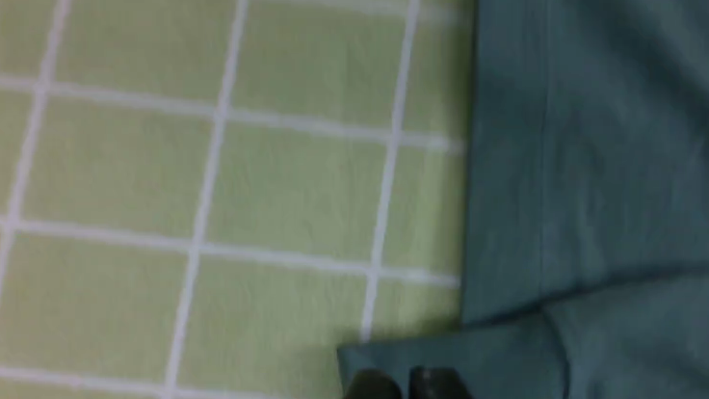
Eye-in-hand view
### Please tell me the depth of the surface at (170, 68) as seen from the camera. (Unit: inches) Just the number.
9.6

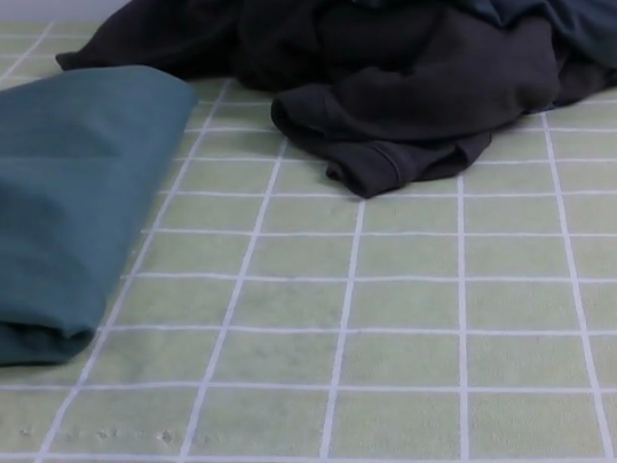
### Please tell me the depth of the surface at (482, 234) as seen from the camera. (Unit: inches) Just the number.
18.8

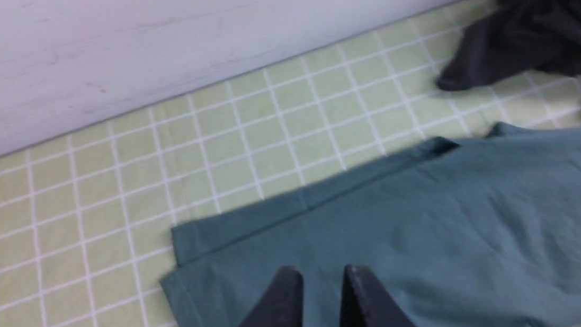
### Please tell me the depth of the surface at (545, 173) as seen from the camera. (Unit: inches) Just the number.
18.4

